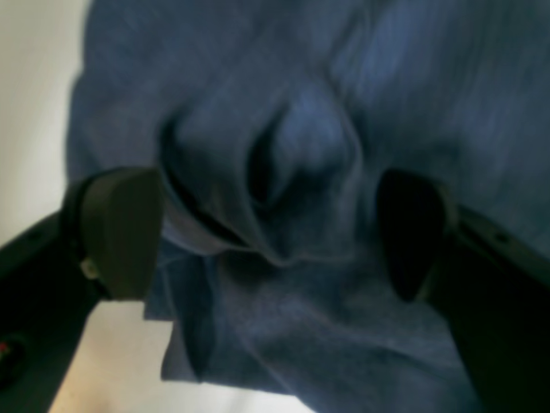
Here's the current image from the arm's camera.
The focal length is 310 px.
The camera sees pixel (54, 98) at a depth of 0.25m.
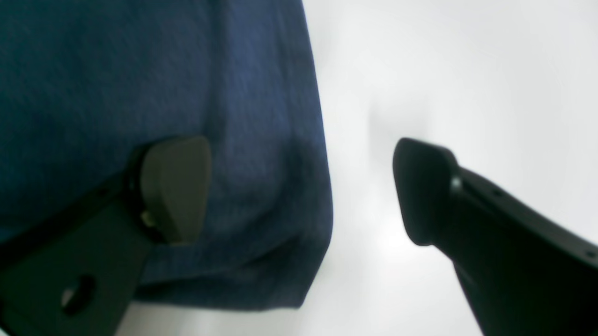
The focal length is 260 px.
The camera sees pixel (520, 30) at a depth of 0.22m.
